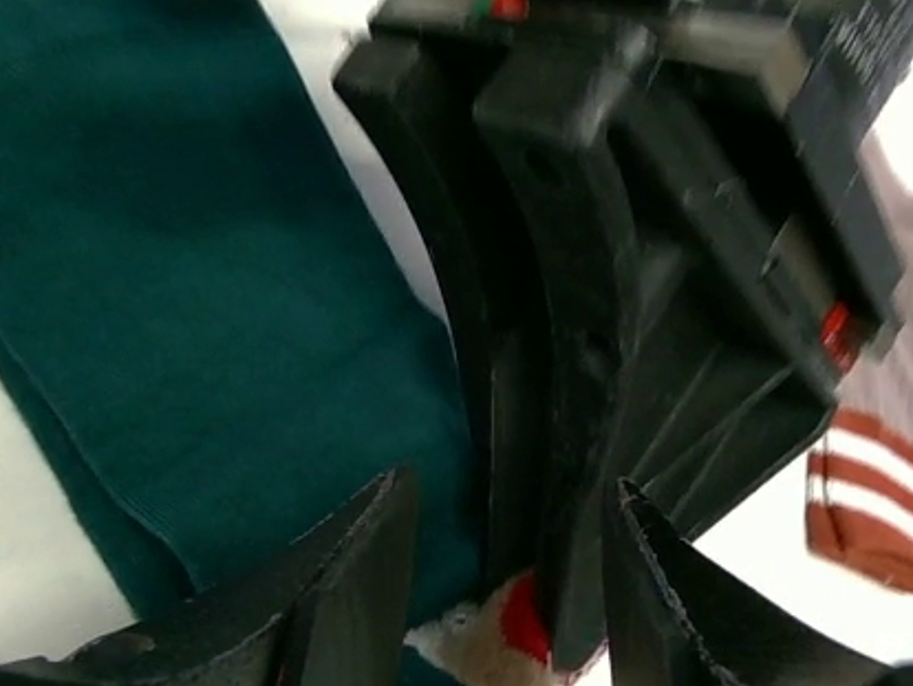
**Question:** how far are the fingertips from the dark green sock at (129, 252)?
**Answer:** Around 3.4 inches, I'd say.

